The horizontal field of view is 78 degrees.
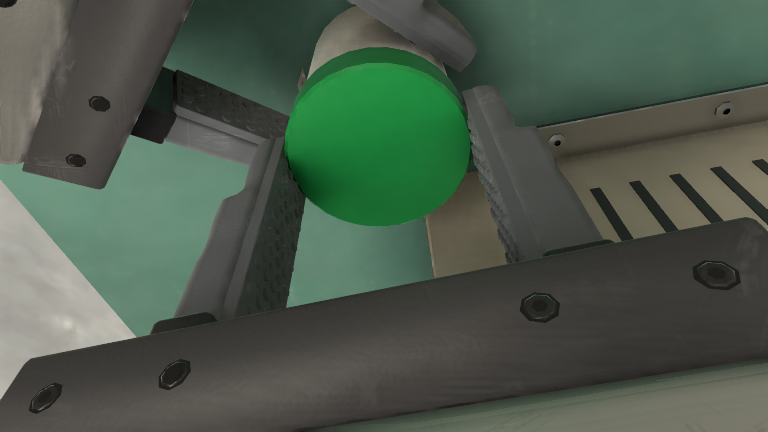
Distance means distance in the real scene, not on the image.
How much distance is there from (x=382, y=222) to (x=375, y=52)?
0.177 feet

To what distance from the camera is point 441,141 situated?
138 millimetres

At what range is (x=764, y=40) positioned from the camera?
19.1 cm

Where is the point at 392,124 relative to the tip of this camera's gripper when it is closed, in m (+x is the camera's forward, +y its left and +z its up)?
(-0.017, -0.004, 0.002)

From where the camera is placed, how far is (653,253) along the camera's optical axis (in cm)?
6.1

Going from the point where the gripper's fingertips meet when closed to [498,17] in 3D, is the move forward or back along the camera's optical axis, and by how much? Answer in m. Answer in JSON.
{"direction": "forward", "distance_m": 0.033}

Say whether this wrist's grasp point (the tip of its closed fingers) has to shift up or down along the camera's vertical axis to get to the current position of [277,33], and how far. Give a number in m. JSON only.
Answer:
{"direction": "up", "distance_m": 0.048}

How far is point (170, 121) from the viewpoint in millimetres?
141

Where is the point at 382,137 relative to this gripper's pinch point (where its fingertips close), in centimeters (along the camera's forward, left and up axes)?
(-1.4, -0.1, -0.1)

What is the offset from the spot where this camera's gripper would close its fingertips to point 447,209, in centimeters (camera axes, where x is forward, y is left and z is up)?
(5.8, -2.9, -2.1)

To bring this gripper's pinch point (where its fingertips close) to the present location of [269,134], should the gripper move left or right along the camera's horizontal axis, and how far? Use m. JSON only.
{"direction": "left", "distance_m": 0.038}

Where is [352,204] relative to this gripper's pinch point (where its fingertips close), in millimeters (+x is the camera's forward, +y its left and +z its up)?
(0, 9, -20)

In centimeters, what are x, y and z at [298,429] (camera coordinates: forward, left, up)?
(5.6, 1.0, -2.5)

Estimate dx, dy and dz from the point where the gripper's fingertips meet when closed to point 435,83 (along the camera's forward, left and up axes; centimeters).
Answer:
(-2.4, -1.5, 1.1)

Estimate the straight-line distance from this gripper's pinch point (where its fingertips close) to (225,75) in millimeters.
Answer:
85

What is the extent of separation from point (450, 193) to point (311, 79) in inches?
2.15

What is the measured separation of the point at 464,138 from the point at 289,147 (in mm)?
51

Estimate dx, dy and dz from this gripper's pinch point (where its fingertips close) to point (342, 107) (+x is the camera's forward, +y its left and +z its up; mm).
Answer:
(-21, 10, 6)

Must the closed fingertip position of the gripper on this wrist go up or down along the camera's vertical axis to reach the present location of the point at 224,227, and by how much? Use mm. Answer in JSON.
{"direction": "down", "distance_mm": 27}

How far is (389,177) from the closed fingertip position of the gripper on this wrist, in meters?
0.01
